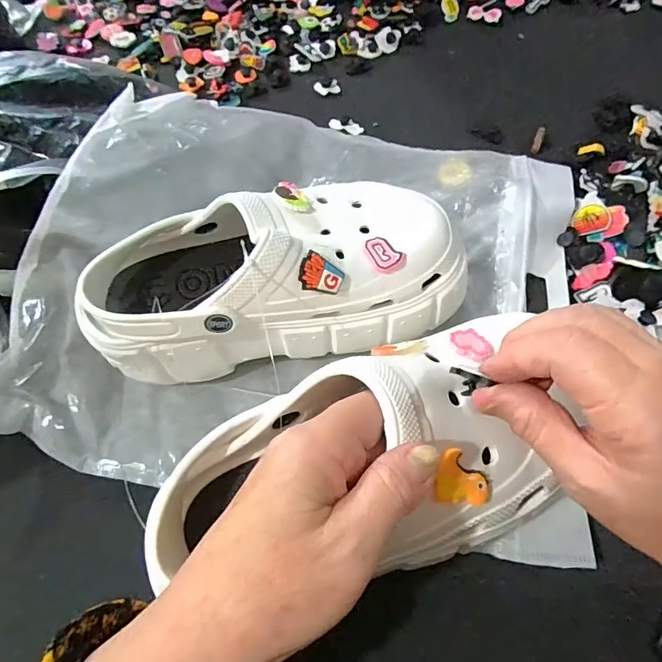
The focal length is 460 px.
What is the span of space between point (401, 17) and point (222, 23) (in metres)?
0.202

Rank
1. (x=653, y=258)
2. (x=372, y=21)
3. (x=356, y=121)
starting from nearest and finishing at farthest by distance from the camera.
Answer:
(x=653, y=258) → (x=356, y=121) → (x=372, y=21)

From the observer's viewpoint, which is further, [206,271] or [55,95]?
[55,95]

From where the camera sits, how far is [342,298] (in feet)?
0.889

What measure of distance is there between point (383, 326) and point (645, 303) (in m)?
0.185

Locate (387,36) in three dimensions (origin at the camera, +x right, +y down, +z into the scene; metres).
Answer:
(0.061, -0.320, 0.499)

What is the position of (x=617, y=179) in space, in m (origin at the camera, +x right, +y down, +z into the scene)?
(0.234, -0.124, 0.374)

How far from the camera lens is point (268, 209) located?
0.277 m

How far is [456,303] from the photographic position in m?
0.322

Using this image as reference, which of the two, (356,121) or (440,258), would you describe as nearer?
(440,258)

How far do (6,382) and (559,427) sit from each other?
1.055 ft

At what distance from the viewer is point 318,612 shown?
0.144m

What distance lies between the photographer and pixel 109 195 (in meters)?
0.307

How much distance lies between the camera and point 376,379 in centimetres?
19.6

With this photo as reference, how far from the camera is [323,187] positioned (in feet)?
1.014

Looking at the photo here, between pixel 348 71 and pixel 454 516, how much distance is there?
0.458 m

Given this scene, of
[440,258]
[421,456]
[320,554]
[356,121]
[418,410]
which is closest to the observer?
[320,554]

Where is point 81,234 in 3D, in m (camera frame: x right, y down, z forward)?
(-0.171, -0.066, 0.314)

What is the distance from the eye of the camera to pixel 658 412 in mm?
149

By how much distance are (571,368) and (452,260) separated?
0.474 feet

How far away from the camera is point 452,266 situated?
29.6cm

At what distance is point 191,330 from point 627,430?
0.700ft

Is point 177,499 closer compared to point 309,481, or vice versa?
point 309,481
